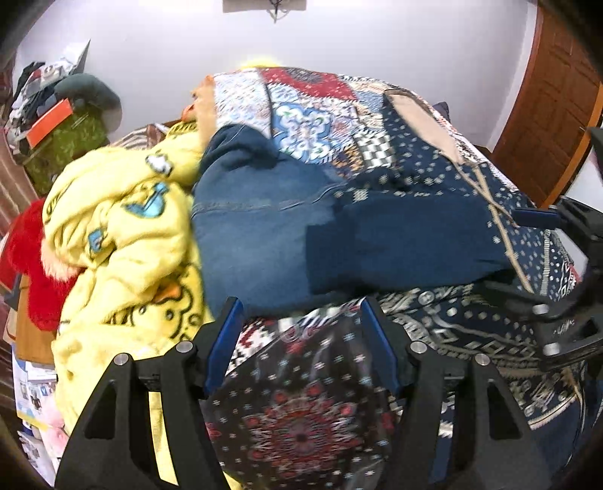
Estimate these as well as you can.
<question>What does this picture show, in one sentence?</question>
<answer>It shows black and blue gripper jaws in front of a heap of assorted clothes and patterned fabrics in a room.</answer>
<question>Estimate how far from the lens the spot at <219, 103> is. No need to be exact. Answer in a sentence.</question>
<answer>I'd estimate 34 cm.</answer>
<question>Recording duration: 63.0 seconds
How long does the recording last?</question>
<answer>The recording lasts 63.0 seconds.</answer>
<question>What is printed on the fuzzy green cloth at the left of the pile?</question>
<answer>The fuzzy cloth is yellow, with cartoon-like prints.</answer>
<question>Check whether the distance from the camera to the jeans at <263, 225> exceeds 10 cm.</question>
<answer>Yep.</answer>
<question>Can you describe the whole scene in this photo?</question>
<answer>A large pile of clothes and fabric fills the middle of a room, with a fuzzy yellow cloth on the left, blue denim in the center and dark patterned fabrics on the right. Black gripper jaws with blue tips reach in from the bottom and the right. Behind the pile are a pale wall, a brown door and more piled items on the left.</answer>
